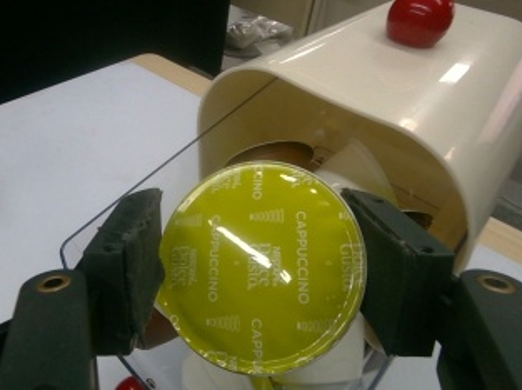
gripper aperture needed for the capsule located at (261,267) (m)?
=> 0.049 metres
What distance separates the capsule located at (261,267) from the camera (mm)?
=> 87 millimetres
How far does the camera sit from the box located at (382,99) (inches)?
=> 4.9 inches
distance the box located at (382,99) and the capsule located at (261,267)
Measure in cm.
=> 7.7 centimetres
